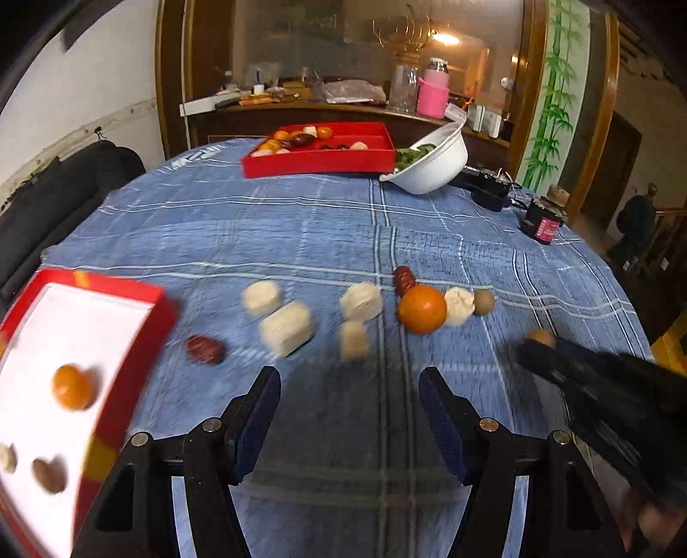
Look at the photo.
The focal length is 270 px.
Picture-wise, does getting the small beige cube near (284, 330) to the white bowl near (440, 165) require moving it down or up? Up
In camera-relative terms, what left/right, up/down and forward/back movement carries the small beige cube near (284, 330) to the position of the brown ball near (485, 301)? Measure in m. 0.14 meters to the right, 0.02 meters up and 0.04 meters forward
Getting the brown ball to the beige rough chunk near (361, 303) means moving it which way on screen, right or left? Left
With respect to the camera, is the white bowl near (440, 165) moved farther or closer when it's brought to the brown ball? Closer
